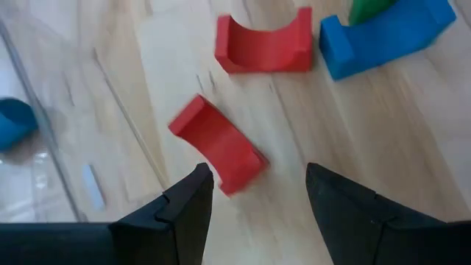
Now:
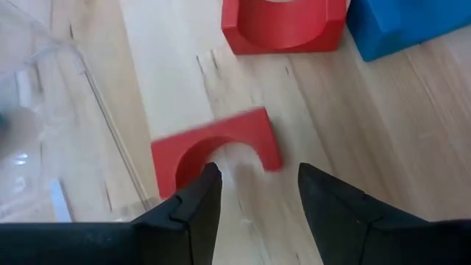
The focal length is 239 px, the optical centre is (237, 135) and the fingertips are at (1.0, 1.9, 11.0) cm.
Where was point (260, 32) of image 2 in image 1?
[248, 57]
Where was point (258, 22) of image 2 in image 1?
[245, 49]
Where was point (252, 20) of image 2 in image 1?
[240, 47]
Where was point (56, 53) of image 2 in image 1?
[81, 64]
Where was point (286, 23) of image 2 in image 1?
[268, 49]
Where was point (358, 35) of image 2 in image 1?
[328, 59]
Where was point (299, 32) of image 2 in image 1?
[278, 58]
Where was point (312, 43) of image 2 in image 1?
[288, 67]
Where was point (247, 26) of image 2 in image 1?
[236, 53]
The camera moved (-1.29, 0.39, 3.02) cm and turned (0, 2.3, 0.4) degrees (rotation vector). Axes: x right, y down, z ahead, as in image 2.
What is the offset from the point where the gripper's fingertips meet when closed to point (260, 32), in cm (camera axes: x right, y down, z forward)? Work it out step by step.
In image 1: (248, 57)
Lens distortion: small
Corrected for the turn = (248, 57) rotated by (0, -2.3, -0.4) degrees = (238, 57)
Shift in y = 57 − 32 = 25 px
Pixels from centre = 57 − 135 = -78 px
Depth = (focal length × move down − pixels from centre × move ahead) ÷ shift = (239 × 0.39 − (-78) × 3.02) ÷ 25 = (93.21 − (-235.56)) ÷ 25 = 328.77 ÷ 25 = 13.2 cm
Right of the camera = (x − centre x) × depth ÷ focal length = (260 − 237) × 13.2 ÷ 239 = 1.3 cm
Down from the camera = (y − centre y) × depth ÷ focal length = (32 − 135) × 13.2 ÷ 239 = -5.7 cm
From the fingertips = (right, down, depth) − fingertips = (1.3, -5.7, 13.2) − (1.0, 1.9, 11.0) = (0.3, -7.6, 2.2) cm
Would the fingertips close on that exact spot? no
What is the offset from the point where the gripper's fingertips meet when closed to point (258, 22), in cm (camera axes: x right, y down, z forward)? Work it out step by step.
In image 1: (245, 49)
Lens distortion: small
Corrected for the turn = (245, 49) rotated by (0, -2.3, -0.4) degrees = (235, 49)
Shift in y = 49 − 22 = 27 px
Pixels from centre = 49 − 135 = -86 px
Depth = (focal length × move down − pixels from centre × move ahead) ÷ shift = (239 × 0.39 − (-86) × 3.02) ÷ 27 = (93.21 − (-259.72)) ÷ 27 = 352.93 ÷ 27 = 13.1 cm
Right of the camera = (x − centre x) × depth ÷ focal length = (258 − 237) × 13.1 ÷ 239 = 1.2 cm
Down from the camera = (y − centre y) × depth ÷ focal length = (22 − 135) × 13.1 ÷ 239 = -6.2 cm
From the fingertips = (right, down, depth) − fingertips = (1.2, -6.2, 13.1) − (1.0, 1.9, 11.0) = (0.2, -8.1, 2.1) cm
Would the fingertips close on that exact spot? no
